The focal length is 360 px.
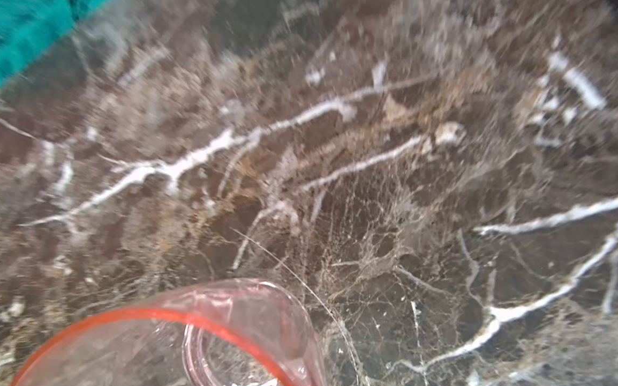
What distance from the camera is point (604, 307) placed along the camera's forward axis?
18.1cm

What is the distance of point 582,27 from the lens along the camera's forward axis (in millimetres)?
204

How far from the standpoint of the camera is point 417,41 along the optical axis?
0.228m

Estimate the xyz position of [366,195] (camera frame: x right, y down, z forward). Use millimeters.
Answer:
(36, 3, 224)

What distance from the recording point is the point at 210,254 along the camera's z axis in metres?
0.248

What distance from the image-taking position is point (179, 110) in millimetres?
270

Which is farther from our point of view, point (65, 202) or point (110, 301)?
point (65, 202)

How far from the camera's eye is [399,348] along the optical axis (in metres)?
0.206

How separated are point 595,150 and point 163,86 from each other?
279mm

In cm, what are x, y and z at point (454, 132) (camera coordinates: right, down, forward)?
(8.7, -3.3, 21.5)

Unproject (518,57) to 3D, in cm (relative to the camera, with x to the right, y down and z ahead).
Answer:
(12.1, -7.2, 21.1)

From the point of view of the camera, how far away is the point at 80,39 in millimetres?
304

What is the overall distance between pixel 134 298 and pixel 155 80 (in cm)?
14.9

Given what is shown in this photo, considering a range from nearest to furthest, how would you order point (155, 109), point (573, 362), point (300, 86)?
point (573, 362) < point (300, 86) < point (155, 109)

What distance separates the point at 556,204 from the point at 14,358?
1.302 feet

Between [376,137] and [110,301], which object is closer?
[376,137]

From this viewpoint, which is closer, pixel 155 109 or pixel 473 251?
pixel 473 251

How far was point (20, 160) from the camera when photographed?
30.6 cm

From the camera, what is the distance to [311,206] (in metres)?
0.233

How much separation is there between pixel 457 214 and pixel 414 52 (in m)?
0.097

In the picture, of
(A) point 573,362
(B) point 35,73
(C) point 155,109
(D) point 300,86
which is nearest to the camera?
(A) point 573,362

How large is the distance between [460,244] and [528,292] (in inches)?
1.68
